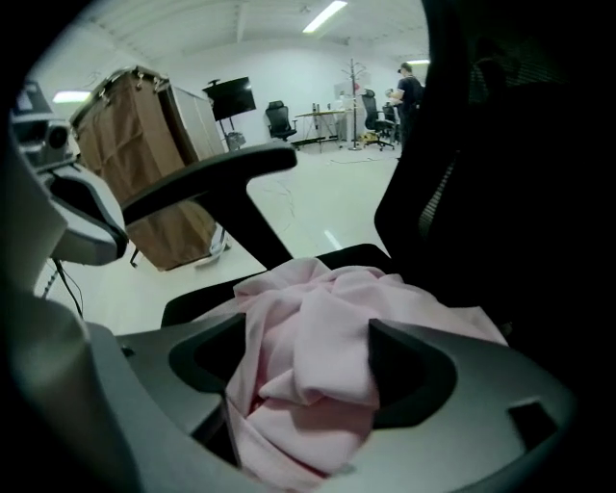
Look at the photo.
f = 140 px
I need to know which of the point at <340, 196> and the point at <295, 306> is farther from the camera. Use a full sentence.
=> In terms of distance to the camera, between the point at <340, 196> and the point at <295, 306> the larger belongs to the point at <340, 196>.
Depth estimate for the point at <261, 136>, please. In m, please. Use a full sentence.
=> The z-distance from the camera to the point at <261, 136> is 2.81 m.
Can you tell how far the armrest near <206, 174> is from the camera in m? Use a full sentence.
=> From the lens, the armrest near <206, 174> is about 0.12 m away.
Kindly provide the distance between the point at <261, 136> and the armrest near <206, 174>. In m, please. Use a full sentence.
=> From the point at <261, 136> to the armrest near <206, 174> it is 3.76 m.
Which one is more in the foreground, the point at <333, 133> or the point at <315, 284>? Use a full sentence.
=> Between the point at <333, 133> and the point at <315, 284>, the lens is nearest to the point at <315, 284>.
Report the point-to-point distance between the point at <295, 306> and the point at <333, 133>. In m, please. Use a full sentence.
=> From the point at <295, 306> to the point at <333, 133> it is 4.48 m.
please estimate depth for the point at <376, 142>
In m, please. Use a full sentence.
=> The z-distance from the camera to the point at <376, 142> is 2.57 m.
